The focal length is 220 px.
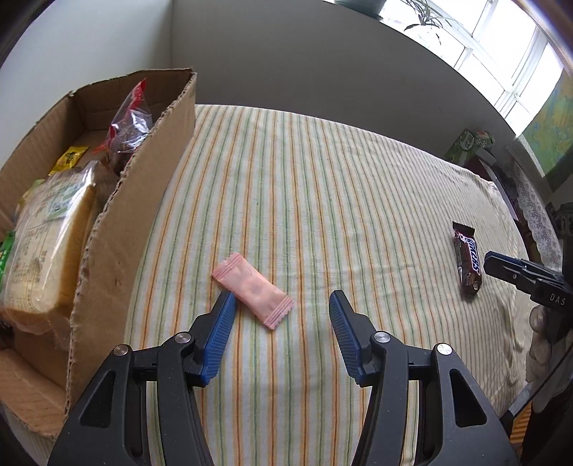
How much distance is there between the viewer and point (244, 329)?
4.48 inches

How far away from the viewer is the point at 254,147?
7.42 inches

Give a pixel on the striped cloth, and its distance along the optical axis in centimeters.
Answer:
[322, 186], 18.2 centimeters

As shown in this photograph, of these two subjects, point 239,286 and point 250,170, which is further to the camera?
point 250,170

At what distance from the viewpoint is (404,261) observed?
0.16m

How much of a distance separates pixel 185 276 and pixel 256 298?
0.04 m

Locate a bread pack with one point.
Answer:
(47, 237)

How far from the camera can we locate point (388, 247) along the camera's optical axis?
0.17 metres

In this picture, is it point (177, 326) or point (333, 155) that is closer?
point (177, 326)

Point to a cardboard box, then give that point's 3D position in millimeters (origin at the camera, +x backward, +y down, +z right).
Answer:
(118,222), at (-76, -7, -71)

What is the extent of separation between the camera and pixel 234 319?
0.381 ft

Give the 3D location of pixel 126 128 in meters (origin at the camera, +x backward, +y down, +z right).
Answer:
(-0.104, -0.071, -0.102)

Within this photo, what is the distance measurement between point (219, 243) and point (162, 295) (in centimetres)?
4.9

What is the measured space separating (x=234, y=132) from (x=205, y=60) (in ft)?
1.63

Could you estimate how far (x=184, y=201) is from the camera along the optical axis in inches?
5.78

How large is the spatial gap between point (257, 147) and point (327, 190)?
0.07m

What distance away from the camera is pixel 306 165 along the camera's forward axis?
19.0 centimetres

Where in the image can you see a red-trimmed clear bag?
(131, 124)

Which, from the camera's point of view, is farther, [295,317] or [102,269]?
[295,317]

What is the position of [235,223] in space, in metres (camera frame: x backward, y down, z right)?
(-0.147, -0.009, -0.032)

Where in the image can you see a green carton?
[462,143]

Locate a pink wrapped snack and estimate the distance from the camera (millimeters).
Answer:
(253, 289), 123 millimeters

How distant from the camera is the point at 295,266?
0.14m
